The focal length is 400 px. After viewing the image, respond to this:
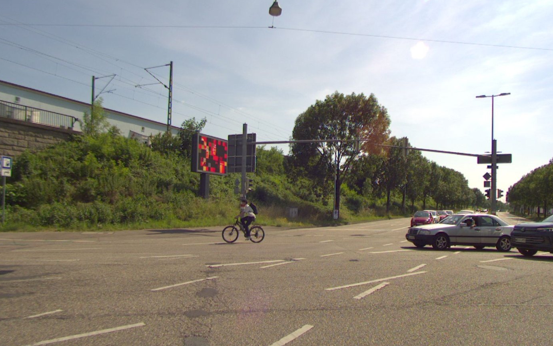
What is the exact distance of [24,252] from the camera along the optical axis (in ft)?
39.6

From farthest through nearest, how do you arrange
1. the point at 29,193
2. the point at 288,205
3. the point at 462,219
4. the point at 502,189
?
the point at 288,205
the point at 502,189
the point at 29,193
the point at 462,219

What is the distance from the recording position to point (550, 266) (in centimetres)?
953

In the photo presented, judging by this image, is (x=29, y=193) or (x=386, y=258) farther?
(x=29, y=193)

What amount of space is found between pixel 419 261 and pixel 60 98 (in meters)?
58.4

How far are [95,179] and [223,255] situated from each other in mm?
17047

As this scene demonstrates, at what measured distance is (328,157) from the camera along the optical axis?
151 ft

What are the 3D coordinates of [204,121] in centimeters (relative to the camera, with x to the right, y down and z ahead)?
(-697, -479, 3908)

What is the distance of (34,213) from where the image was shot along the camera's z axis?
836 inches

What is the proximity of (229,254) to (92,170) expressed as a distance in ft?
57.2

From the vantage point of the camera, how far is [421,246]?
1567cm

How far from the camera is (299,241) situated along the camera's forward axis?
17214 mm

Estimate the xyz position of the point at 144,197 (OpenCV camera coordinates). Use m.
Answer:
(-8.33, 1.49, 25.22)

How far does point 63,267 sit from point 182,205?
59.9ft

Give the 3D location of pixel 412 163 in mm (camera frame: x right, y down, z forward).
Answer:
(20664, -1423, 59819)

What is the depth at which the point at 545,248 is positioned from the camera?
38.9 ft

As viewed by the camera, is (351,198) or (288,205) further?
(351,198)

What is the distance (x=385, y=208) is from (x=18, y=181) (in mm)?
61497

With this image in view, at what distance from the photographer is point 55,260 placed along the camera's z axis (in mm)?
10019

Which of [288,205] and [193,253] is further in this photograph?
[288,205]

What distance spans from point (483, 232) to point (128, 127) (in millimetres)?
61569

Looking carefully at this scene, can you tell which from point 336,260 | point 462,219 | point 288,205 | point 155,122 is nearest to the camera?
point 336,260

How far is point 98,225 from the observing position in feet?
70.1
